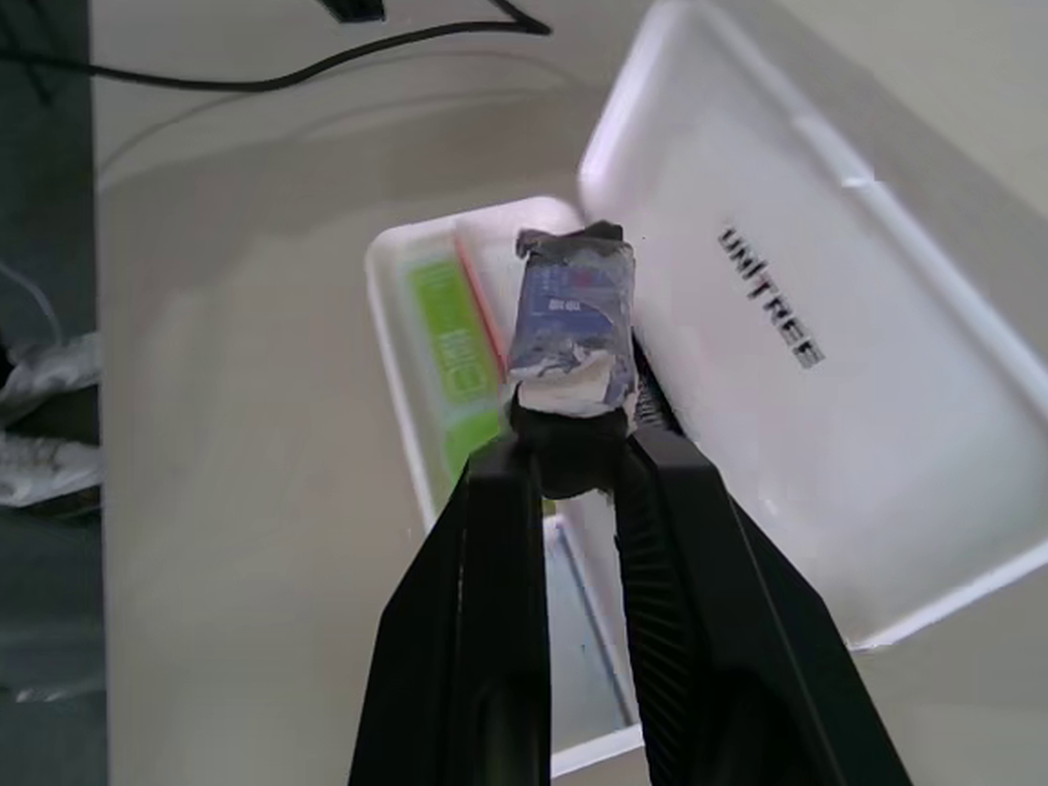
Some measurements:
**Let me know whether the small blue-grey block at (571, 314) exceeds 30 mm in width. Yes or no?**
no

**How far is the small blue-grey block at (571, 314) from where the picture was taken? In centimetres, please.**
about 10.2 cm

